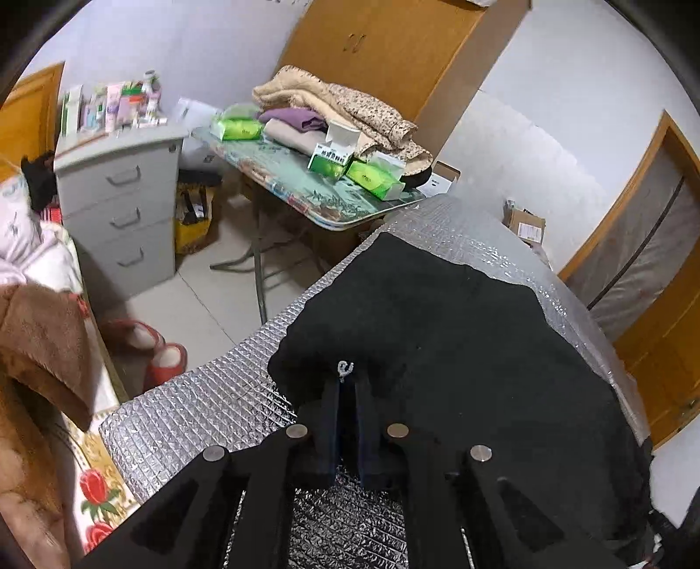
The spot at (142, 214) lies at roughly 600 mm from the camera.
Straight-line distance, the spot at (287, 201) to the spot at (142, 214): 517 mm.
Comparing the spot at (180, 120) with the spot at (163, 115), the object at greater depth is the spot at (180, 120).
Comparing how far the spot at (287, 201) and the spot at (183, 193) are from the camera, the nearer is the spot at (287, 201).
